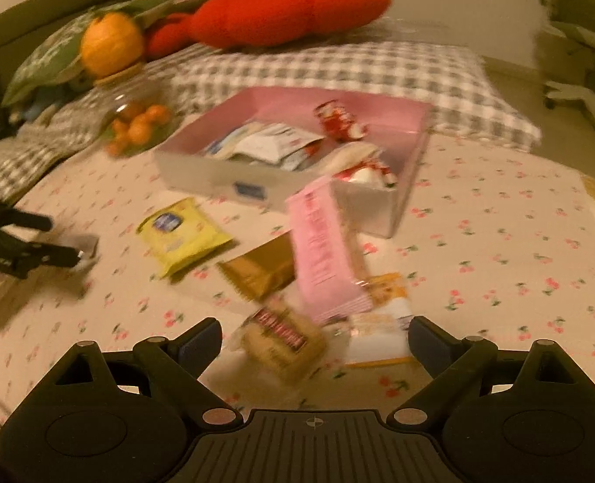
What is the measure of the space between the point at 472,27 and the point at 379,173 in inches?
82.91

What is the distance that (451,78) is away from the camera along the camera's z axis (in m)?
0.36

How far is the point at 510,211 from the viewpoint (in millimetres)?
256

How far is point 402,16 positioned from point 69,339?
2.33 meters

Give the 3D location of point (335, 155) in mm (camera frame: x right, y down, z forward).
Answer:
(34, -80, 296)

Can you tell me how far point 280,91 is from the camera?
16.40 inches

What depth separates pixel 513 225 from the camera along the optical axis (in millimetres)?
243

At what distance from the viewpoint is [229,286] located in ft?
0.76

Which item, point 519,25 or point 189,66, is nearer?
point 189,66

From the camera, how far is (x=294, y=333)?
0.575 feet

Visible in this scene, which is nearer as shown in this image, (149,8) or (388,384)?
(388,384)

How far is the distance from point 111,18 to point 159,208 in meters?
0.30

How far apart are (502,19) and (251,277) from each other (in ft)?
7.34

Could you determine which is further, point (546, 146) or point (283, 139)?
point (546, 146)

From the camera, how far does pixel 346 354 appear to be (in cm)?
17.3

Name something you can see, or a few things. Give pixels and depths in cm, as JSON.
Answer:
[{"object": "gold wrapper", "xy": [260, 271], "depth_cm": 21.4}, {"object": "red cushion", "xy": [289, 13], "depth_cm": 39.7}, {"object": "white-and-orange packet", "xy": [381, 334], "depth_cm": 17.4}, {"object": "open box", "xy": [271, 184], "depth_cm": 26.3}, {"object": "checked pillow", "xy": [359, 72], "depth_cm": 39.5}, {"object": "tan biscuit pack", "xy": [282, 343], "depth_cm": 17.2}]

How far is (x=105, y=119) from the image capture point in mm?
419

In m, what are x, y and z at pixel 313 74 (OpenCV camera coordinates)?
(0.020, -0.235, 0.415)
